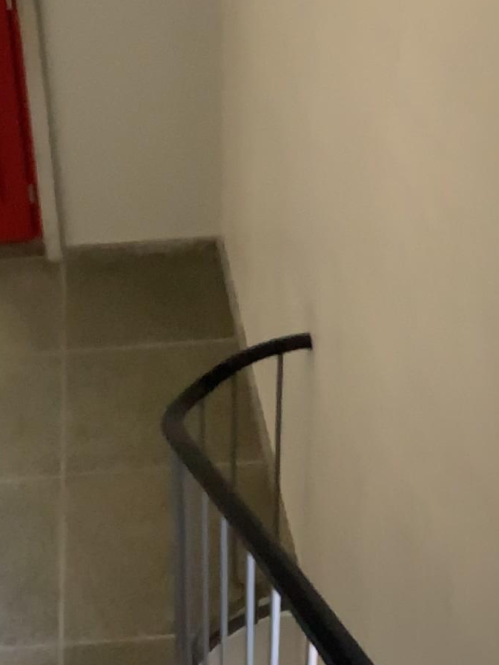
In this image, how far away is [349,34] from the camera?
2.35m

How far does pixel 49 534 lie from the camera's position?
3729mm

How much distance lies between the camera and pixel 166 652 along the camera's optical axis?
3296mm

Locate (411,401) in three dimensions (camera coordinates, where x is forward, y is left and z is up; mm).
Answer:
(2118, -277, -118)

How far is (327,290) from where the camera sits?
2785mm

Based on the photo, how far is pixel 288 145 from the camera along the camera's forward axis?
3.19m

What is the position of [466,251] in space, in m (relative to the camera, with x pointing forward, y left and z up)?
(1.72, -0.30, 0.12)

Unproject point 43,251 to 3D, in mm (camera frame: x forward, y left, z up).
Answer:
(4921, 857, 337)

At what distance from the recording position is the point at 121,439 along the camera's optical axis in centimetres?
410

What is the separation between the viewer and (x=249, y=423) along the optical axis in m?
3.11

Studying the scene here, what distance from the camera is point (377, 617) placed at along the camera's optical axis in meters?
2.50

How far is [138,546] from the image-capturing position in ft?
12.1
